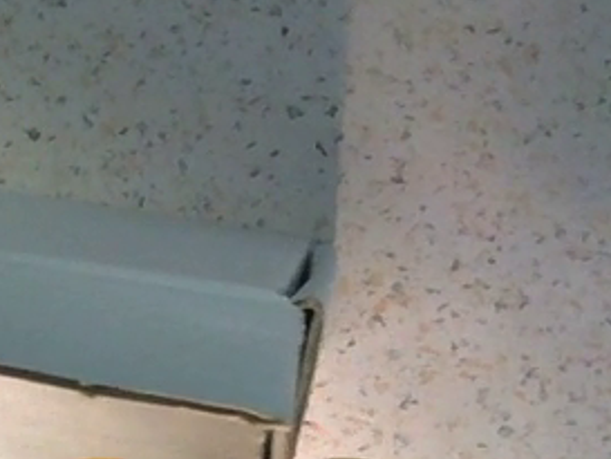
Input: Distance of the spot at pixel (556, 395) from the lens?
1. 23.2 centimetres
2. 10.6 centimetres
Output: 1.
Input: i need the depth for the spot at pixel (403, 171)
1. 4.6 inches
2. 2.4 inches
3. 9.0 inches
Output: 3.
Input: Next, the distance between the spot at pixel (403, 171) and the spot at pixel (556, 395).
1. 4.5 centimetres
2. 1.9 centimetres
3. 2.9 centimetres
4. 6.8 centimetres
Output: 4.
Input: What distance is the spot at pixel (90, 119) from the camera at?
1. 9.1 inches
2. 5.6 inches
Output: 1.
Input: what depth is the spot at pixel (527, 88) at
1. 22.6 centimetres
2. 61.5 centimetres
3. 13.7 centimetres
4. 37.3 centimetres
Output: 1.
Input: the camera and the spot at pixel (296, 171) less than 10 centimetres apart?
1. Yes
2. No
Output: 2.
